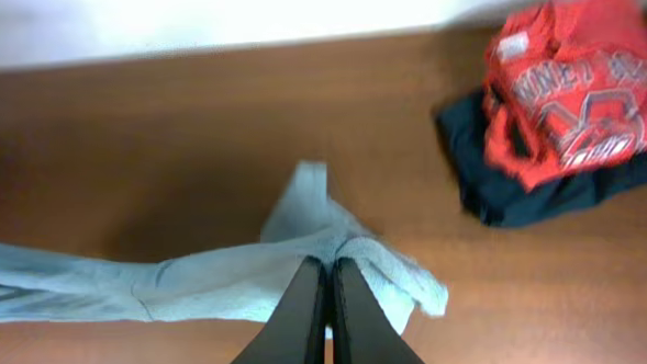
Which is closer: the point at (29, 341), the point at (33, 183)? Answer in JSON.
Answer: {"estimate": "point at (29, 341)"}
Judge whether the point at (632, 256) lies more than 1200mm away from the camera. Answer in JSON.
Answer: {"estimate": false}
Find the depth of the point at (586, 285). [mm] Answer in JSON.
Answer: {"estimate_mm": 497}
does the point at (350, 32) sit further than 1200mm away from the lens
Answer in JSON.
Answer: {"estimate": false}
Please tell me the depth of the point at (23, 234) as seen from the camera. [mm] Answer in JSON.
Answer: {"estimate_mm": 663}
